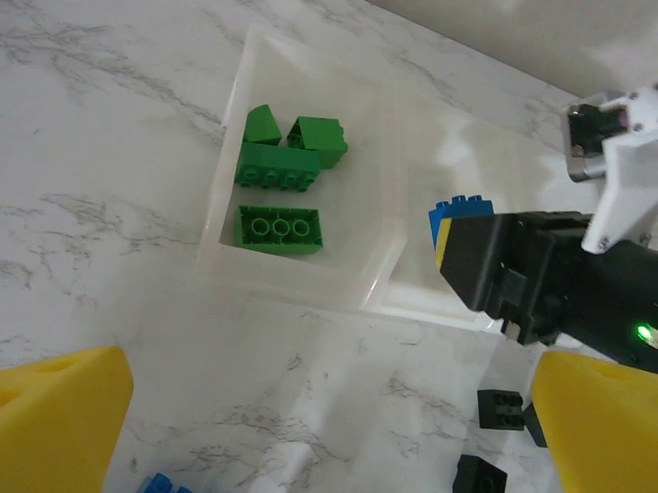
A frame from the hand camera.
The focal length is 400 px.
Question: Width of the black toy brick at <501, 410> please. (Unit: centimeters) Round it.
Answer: 4 centimetres

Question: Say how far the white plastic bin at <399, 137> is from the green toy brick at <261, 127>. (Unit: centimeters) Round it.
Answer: 11 centimetres

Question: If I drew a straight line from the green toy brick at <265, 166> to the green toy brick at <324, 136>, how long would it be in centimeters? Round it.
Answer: 6 centimetres

